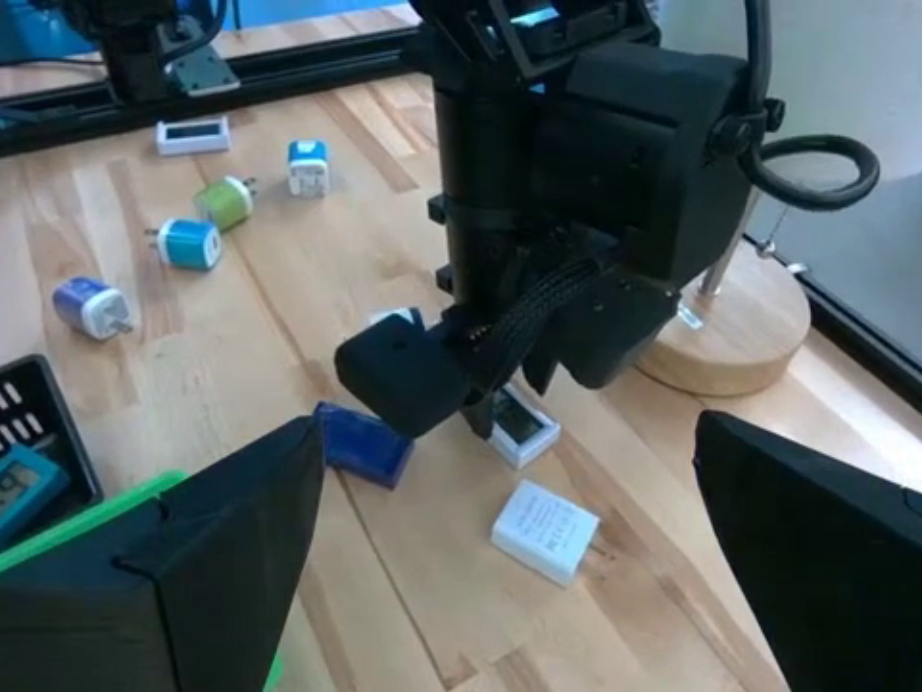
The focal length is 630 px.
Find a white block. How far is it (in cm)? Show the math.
Position in the image: (542, 531)
Edges: (504, 509), (583, 553)
Span in the image = √((583 − 504)² + (553 − 509)²) = 90 px
Real span ≈ 4.5 cm
Depth = focal length × real span / span in the image = 630 × 4.5 / 90 = 31.5 cm
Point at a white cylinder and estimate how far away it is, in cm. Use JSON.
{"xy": [884, 64], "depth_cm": 25.0}
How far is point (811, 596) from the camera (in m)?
0.079
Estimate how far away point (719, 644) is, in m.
0.311
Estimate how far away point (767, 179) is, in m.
0.208
